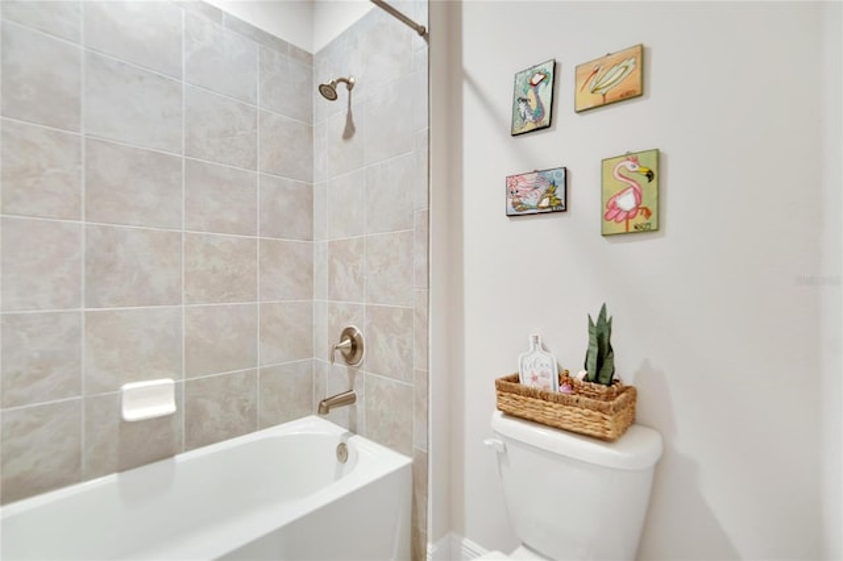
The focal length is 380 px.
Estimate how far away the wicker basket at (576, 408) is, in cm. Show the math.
Endpoints: (495, 401), (635, 415)
Actual size ≈ 34.8 cm
Size in the image = √((635 - 495)² + (415 - 401)²) = 141 px
Depth = focal length × actual size / size in the image = 380 × 34.8 / 141 = 93.8 cm
